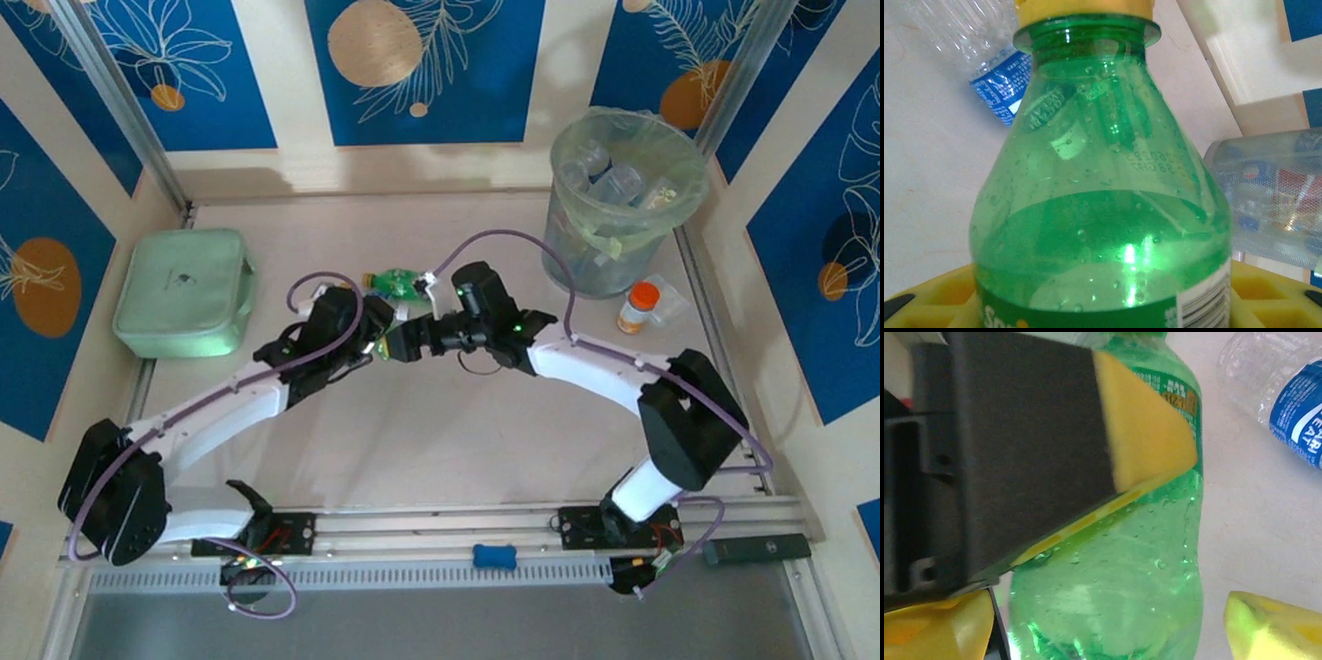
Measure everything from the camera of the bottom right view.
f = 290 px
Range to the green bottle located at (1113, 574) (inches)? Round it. I'd say 3 inches.
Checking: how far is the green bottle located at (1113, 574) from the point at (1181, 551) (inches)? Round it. Close to 1 inch.
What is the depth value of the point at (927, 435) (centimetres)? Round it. Looks like 7 centimetres.
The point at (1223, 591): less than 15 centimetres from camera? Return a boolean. False
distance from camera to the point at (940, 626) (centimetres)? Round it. The point at (940, 626) sits about 7 centimetres away.
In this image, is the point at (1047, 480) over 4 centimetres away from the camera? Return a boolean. True
